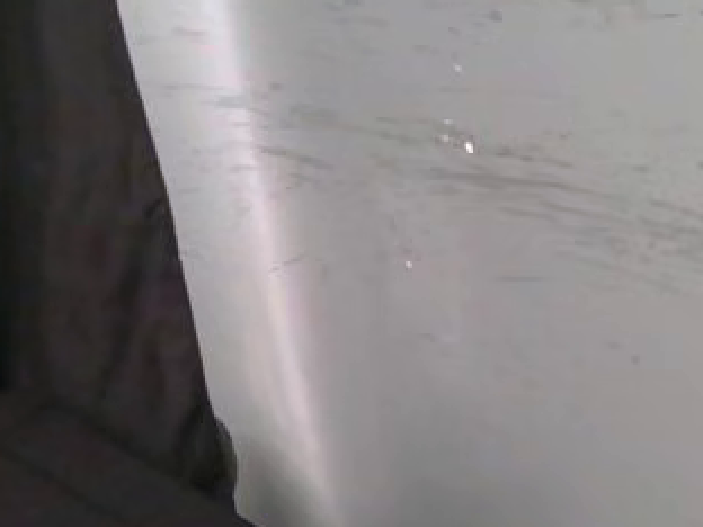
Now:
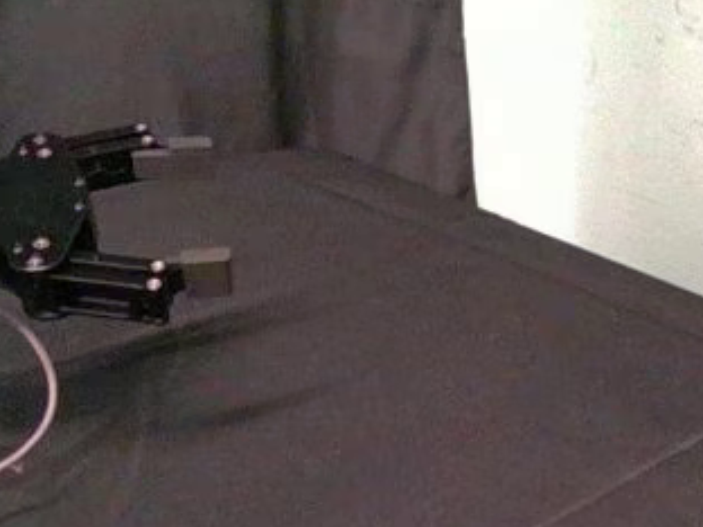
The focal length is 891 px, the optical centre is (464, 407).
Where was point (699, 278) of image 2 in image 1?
[447, 477]
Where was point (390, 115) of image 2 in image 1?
[108, 342]
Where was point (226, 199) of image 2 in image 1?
out of view
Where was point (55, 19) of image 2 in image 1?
out of view
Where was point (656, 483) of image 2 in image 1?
out of view
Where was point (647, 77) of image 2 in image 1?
[374, 288]
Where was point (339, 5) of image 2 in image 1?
[37, 236]
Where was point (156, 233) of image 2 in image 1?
out of view
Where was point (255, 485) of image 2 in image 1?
out of view
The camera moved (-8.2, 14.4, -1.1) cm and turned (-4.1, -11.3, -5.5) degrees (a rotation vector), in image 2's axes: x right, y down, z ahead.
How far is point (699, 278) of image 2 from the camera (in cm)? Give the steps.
Same point in image 1: (447, 477)
Lens distortion: small
With the camera's turn undone = (447, 477) rotated by (4.1, 11.3, 5.5) degrees = (620, 420)
Parallax in y = 420 - 278 = 142 px
Pixels from centre = 420 - 407 = 13 px
Depth = (focal length * move down - pixels from centre * move ahead) / parallax = (891 * 14.4 - 13 * (-1.1)) / 142 = (12830.4 - (-14.3)) / 142 = 12844.7 / 142 = 90.5 cm
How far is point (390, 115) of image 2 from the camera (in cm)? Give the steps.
Same point in image 1: (108, 342)
Lens distortion: small
With the camera's turn undone = (108, 342) rotated by (4.1, 11.3, 5.5) degrees = (307, 259)
Parallax in y = 259 - 115 = 144 px
Pixels from centre = 259 - 407 = -148 px
Depth = (focal length * move down - pixels from centre * move ahead) / parallax = (891 * 14.4 - (-148) * (-1.1)) / 144 = (12830.4 - 162.8) / 144 = 12667.6 / 144 = 88.0 cm
